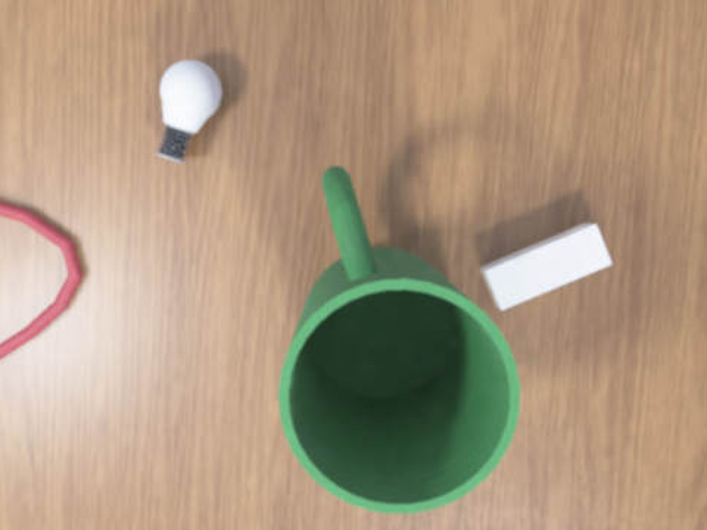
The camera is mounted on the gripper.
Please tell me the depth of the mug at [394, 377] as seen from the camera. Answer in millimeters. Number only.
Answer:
313
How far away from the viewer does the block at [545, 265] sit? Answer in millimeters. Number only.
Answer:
299
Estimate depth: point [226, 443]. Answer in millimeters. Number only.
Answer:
320
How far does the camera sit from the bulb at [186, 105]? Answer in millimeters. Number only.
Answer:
280
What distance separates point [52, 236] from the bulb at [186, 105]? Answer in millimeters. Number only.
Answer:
86
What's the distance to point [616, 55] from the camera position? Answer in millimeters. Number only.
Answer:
303
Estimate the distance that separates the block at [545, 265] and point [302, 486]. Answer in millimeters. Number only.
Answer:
148
